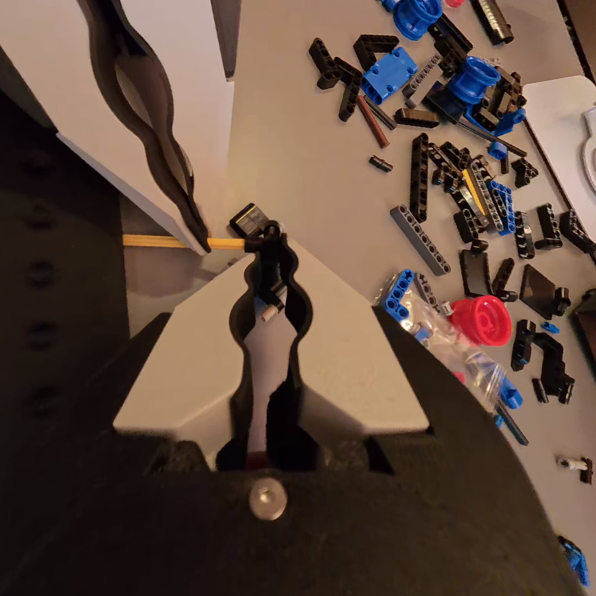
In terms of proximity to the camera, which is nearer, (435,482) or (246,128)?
(435,482)

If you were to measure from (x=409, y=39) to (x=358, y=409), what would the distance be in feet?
1.01

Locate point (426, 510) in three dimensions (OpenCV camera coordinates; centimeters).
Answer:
(1.9, 3.2, 5.2)

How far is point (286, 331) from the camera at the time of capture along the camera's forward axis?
16.6 centimetres

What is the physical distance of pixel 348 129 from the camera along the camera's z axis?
21.0 cm

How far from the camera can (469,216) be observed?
236 millimetres

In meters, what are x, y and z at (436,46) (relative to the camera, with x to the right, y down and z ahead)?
(0.116, -0.214, 0.269)

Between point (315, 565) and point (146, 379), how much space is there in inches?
1.88

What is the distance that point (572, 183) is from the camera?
0.32m

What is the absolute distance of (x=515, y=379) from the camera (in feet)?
0.77

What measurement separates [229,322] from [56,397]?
2.70 inches

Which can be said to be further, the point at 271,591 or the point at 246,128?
the point at 246,128

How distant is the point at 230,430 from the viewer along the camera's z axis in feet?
0.24

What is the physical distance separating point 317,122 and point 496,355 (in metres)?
0.20

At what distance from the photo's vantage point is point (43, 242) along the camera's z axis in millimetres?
107

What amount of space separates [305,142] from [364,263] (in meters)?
0.08

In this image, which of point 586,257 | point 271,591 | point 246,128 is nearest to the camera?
point 271,591

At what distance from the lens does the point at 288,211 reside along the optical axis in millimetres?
179

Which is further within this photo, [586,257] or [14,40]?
[586,257]

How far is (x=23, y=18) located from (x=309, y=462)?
0.19m

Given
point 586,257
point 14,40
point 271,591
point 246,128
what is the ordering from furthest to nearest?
point 586,257 → point 246,128 → point 14,40 → point 271,591

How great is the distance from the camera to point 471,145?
265 millimetres

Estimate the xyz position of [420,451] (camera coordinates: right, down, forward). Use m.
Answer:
(0.022, 0.028, 0.064)
